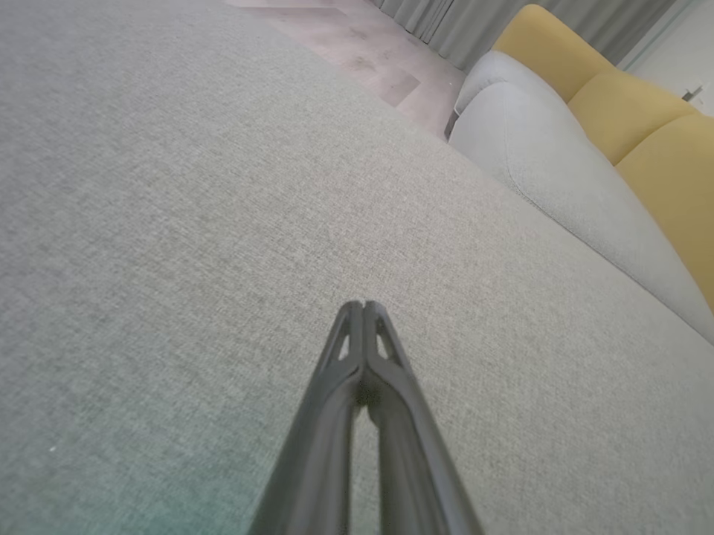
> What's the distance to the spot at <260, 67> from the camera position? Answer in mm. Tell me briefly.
Maybe 280 millimetres.
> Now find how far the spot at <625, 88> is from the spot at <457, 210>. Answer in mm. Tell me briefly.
The distance is about 2125 millimetres.
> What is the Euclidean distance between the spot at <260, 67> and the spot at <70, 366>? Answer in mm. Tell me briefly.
Straight line: 252 millimetres.
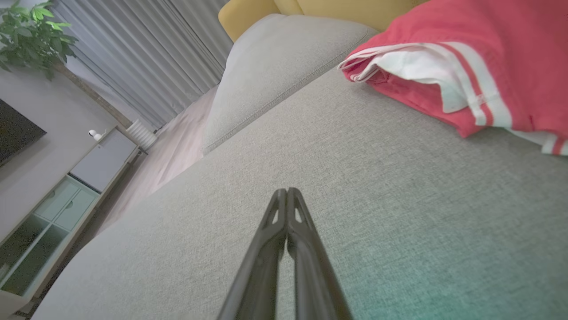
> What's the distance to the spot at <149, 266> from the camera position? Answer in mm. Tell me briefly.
Maybe 248 millimetres.
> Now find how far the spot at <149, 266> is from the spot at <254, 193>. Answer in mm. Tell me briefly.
The distance is about 153 millimetres.
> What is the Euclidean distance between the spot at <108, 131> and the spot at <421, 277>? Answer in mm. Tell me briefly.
Straight line: 3176 millimetres.
